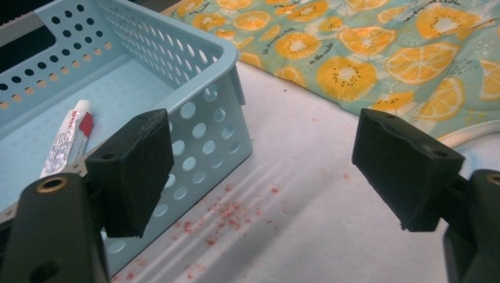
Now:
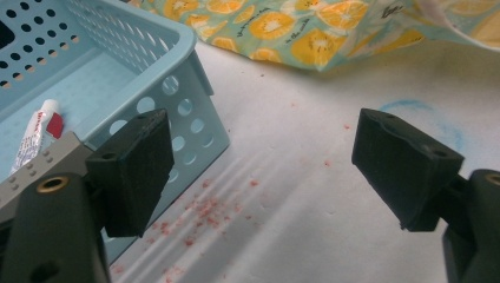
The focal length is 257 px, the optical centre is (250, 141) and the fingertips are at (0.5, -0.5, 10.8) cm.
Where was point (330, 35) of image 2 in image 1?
[353, 61]
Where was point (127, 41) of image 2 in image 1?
[163, 51]
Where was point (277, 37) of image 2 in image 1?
[302, 57]
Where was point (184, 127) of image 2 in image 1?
[216, 133]
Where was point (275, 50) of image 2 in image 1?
[299, 70]
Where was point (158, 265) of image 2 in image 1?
[180, 261]
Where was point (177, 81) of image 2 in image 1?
[216, 91]
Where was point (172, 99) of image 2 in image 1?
[210, 106]
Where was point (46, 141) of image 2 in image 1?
[78, 138]
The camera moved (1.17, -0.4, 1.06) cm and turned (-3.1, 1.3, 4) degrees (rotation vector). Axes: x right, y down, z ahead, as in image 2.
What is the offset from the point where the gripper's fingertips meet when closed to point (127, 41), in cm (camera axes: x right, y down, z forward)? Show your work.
Same point in image 1: (163, 51)
Lens distortion: small
With the camera's turn undone = (163, 51) rotated by (3.1, -1.3, -4) degrees = (148, 41)
Disparity in x = 148 − 127 = 21 px
Pixels from centre = 148 − 250 = -102 px
Depth = (focal length × move right − pixels from centre × move ahead) ÷ disparity = (257 × 1.17 − (-102) × 1.06) ÷ 21 = (300.69 − (-108.12)) ÷ 21 = 408.81 ÷ 21 = 19.5 cm
Right of the camera = (x − centre x) × depth ÷ focal length = (127 − 250) × 19.5 ÷ 257 = -9.3 cm
Down from the camera = (y − centre y) × depth ÷ focal length = (41 − 141) × 19.5 ÷ 257 = -7.6 cm
From the fingertips = (right, down, depth) − fingertips = (-9.3, -7.6, 19.5) − (0.5, -0.5, 10.8) = (-9.8, -7.1, 8.7) cm
Between the fingers? no
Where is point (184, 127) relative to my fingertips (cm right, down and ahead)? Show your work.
Same point in image 1: (216, 133)
Lens distortion: small
With the camera's turn undone = (216, 133) rotated by (3.1, -1.3, -4) degrees = (209, 122)
Disparity in x = 209 − 184 = 25 px
Pixels from centre = 209 − 250 = -41 px
Depth = (focal length × move right − pixels from centre × move ahead) ÷ disparity = (257 × 1.17 − (-41) × 1.06) ÷ 25 = (300.69 − (-43.46)) ÷ 25 = 344.15 ÷ 25 = 13.8 cm
Right of the camera = (x − centre x) × depth ÷ focal length = (184 − 250) × 13.8 ÷ 257 = -3.5 cm
Down from the camera = (y − centre y) × depth ÷ focal length = (127 − 141) × 13.8 ÷ 257 = -0.8 cm
From the fingertips = (right, down, depth) − fingertips = (-3.5, -0.8, 13.8) − (0.5, -0.5, 10.8) = (-4.0, -0.3, 3.0) cm
Between the fingers? no
